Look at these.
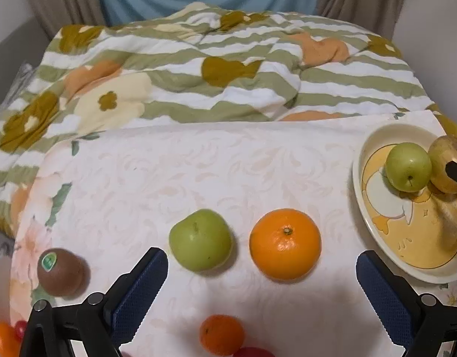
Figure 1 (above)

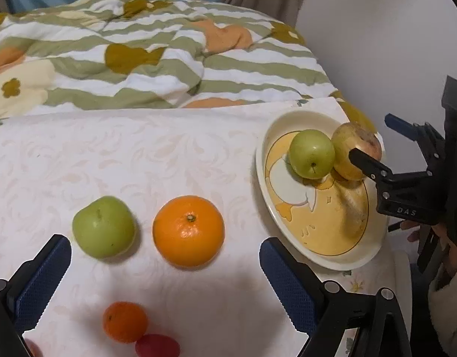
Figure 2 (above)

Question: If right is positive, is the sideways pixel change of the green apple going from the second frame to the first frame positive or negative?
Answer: Positive

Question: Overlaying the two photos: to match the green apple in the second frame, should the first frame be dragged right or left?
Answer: Left

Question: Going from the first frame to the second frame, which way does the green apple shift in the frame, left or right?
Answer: Left

